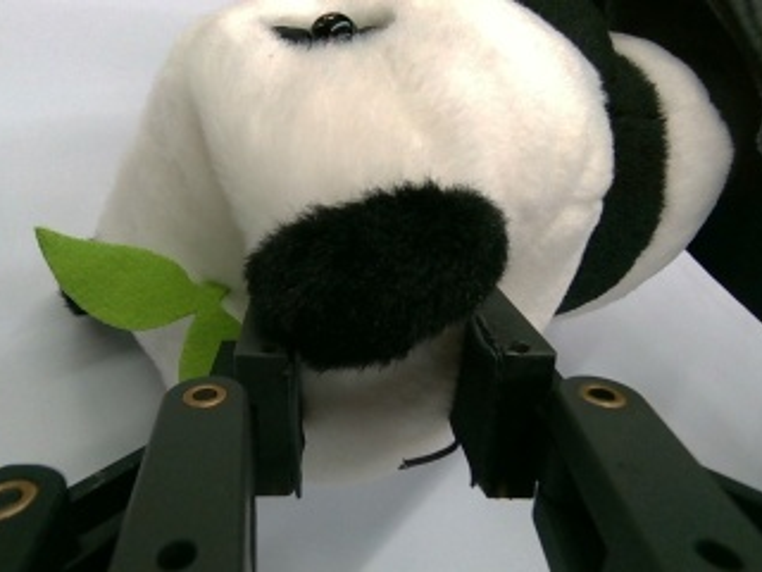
> Reading the photo right to left like a line of Arabic text, do you come to the green felt leaf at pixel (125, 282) after or before the photo's centre?
Options: after | before
after
> Going to the green felt leaf after the plush panda, would the gripper head left or right?
Options: right | left
left
